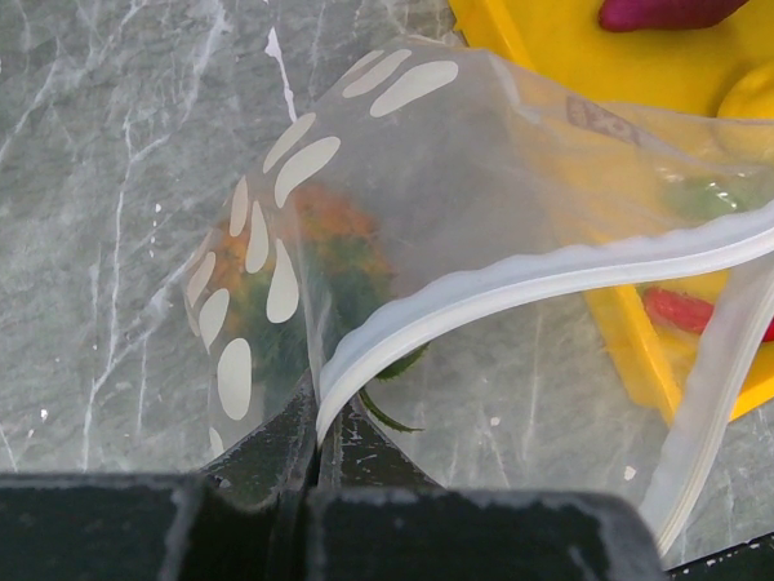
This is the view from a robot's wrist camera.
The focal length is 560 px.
The along-axis distance from the fingertips to the yellow tray at x=667, y=70 works out to 33.7cm.
Relative to the jaws, the side-to-side position of the yellow tray at x=667, y=70 is 24.6cm to the right.
